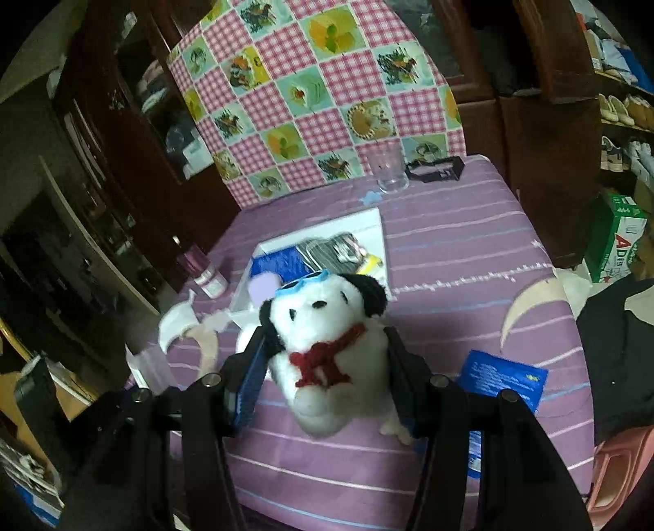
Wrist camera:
From this vantage point, how far off is the plush dog at (327, 347) in inches? 3.6
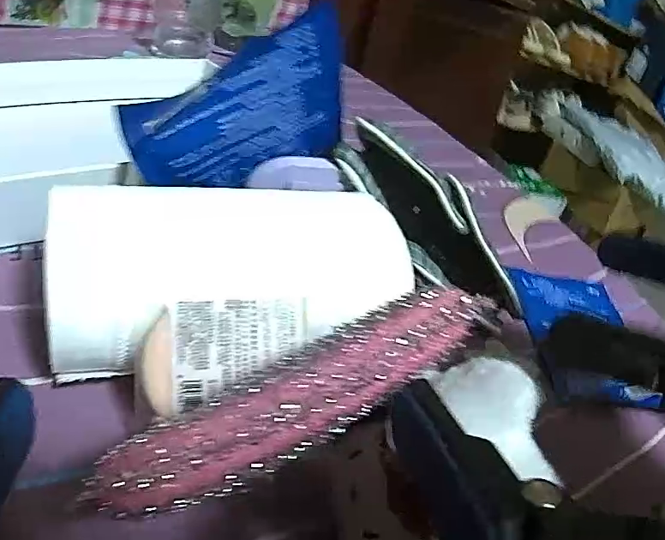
From this vantage point, how far off is the white paper roll at (217, 259) in inches? 7.2
